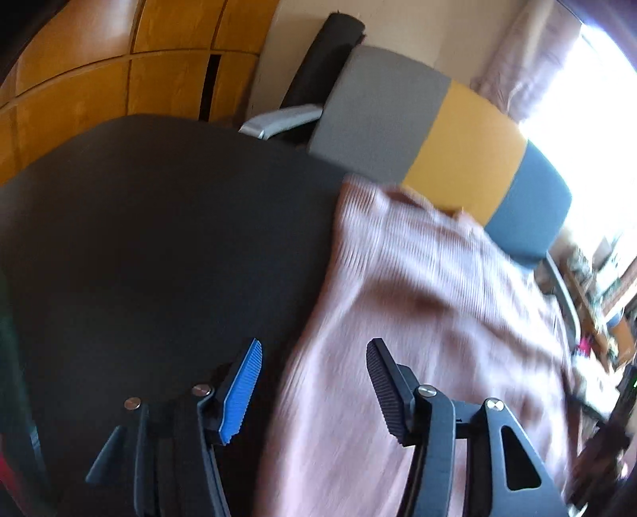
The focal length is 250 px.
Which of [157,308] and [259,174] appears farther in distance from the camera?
[259,174]

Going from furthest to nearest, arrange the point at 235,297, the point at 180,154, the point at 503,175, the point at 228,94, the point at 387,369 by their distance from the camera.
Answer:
the point at 228,94 > the point at 503,175 > the point at 180,154 > the point at 235,297 > the point at 387,369

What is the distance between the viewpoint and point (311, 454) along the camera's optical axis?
0.395ft

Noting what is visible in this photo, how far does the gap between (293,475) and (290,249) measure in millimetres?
188

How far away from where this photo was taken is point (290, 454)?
11.1 centimetres

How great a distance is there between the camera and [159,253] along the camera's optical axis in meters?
0.184

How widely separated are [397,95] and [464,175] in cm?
37.9

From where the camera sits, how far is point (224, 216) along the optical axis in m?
0.236

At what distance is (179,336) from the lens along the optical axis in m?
0.149

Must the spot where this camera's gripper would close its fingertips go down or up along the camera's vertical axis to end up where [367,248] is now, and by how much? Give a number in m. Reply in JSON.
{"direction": "up", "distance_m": 0.061}

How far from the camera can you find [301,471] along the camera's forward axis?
11.0cm

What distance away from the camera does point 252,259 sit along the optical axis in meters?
0.213

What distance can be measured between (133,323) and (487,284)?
349 millimetres

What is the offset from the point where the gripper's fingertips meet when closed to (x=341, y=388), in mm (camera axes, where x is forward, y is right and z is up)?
(21, 18, -38)

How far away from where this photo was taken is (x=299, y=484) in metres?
0.104

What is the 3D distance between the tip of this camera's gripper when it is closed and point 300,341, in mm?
34

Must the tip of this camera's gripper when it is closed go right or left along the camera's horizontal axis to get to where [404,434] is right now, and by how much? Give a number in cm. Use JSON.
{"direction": "right", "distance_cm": 2.8}

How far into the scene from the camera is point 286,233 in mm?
247

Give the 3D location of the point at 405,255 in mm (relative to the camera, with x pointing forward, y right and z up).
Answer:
(232, 88, 22)

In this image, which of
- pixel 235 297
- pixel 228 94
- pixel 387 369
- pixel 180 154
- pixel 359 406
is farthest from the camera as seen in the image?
pixel 228 94

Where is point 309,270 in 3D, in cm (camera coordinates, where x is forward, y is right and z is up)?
(22.5, -0.5, 0.6)

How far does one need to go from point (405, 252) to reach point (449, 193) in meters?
0.744

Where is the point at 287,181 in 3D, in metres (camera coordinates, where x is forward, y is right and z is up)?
(0.313, -0.036, 0.128)

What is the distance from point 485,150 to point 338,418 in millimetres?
968

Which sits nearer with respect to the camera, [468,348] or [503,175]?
[468,348]

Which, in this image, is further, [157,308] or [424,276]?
[424,276]

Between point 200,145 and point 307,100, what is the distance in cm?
69.7
